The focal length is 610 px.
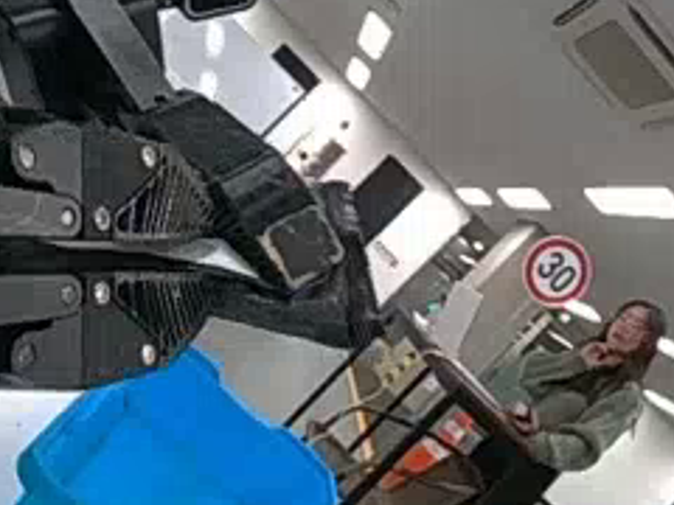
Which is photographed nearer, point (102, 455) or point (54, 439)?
point (54, 439)

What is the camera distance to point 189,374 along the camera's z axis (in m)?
0.617

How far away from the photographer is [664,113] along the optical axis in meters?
3.077

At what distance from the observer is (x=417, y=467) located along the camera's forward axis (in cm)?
237.2

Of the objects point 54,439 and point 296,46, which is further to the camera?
point 296,46

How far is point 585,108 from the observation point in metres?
3.660

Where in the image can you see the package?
(341,265)

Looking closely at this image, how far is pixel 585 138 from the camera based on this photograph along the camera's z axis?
12.991 ft

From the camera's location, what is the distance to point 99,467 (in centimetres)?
51.5

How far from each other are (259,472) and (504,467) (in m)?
1.617

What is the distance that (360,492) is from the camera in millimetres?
1834

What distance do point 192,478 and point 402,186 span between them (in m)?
6.689

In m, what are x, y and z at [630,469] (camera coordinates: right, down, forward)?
(3.331, 2.484, 6.550)

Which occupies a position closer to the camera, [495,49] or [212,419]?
[212,419]

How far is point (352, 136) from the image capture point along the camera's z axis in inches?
275.69

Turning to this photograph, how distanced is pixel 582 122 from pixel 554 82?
0.328 meters

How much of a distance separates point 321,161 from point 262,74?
3.766 feet

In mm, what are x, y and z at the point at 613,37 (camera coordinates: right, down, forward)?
(1409, -1100, 2951)
